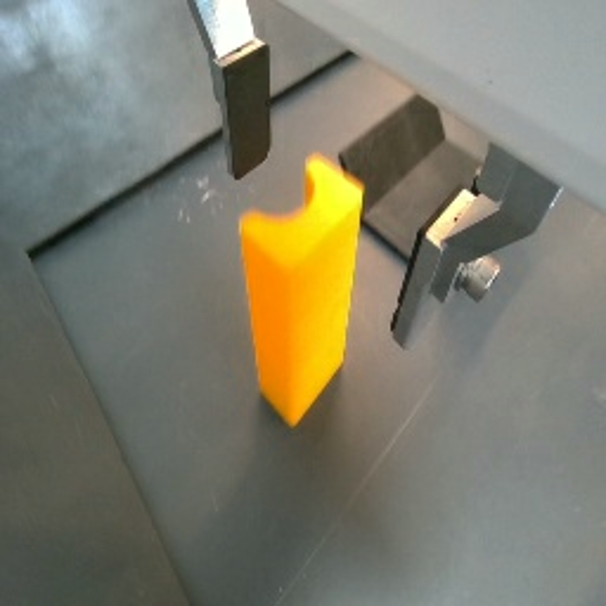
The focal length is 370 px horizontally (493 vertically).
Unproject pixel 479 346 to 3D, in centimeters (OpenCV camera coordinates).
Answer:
(12.0, 2.0, 24.0)

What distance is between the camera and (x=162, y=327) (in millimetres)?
248

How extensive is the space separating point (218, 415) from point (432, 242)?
0.15m

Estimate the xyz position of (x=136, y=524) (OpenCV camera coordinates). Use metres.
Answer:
(-0.076, 0.078, 0.174)

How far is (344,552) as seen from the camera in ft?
0.60

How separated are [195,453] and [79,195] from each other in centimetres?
18.7

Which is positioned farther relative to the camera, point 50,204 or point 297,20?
point 297,20

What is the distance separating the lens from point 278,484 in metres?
0.20

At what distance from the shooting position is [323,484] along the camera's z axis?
199mm

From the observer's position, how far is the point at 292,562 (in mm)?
181

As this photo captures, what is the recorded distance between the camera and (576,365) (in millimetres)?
233

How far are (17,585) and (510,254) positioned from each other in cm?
31.7

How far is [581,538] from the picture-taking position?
18.5 cm

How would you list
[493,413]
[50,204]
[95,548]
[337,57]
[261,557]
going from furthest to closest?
[337,57]
[50,204]
[493,413]
[261,557]
[95,548]

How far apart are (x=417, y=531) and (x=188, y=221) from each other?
9.04 inches

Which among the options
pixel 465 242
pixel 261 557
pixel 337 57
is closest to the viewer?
pixel 465 242

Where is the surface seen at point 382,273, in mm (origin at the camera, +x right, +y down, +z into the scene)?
(63, -18, 270)

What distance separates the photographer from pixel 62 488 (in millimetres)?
163

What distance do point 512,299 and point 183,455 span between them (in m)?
0.23

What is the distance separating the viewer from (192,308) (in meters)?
0.26

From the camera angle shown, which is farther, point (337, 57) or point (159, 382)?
point (337, 57)

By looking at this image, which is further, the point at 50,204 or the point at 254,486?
the point at 50,204

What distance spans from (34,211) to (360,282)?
0.802 feet
